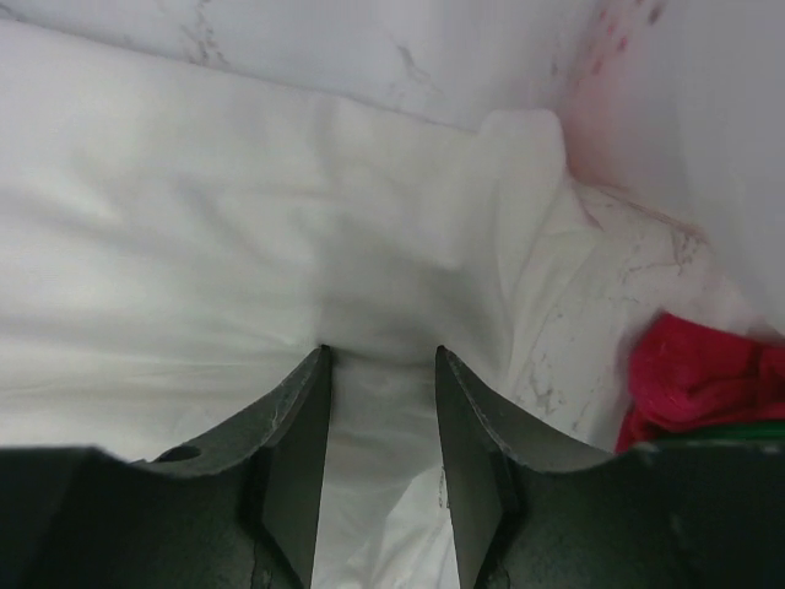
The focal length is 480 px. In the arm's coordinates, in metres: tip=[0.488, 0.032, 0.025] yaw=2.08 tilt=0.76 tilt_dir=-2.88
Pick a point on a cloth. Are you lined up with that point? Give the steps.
Cloth: pixel (696, 374)
Going straight down, the gripper lands at: (377, 355)
Error right in the picture ≈ 0.111 m
Error up in the picture ≈ -0.010 m
Picture right, in the arm's axes = (cos(yaw), sin(yaw)) = (cos(2.08), sin(2.08)) = (-0.487, 0.873)
Picture up, in the arm's axes = (-sin(yaw), cos(yaw)) = (-0.873, -0.487)
Move = error right × picture right + error up × picture up = 0.111 × (-0.487, 0.873) + (-0.010) × (-0.873, -0.487) = (-0.045, 0.102) m
New position = tip + move = (0.488, 0.032) + (-0.045, 0.102) = (0.443, 0.134) m
Distance to move = √((-0.045)² + 0.102²) = 0.111 m
Lined up (within 0.02 m)? 0.111 ≥ 0.02, so no
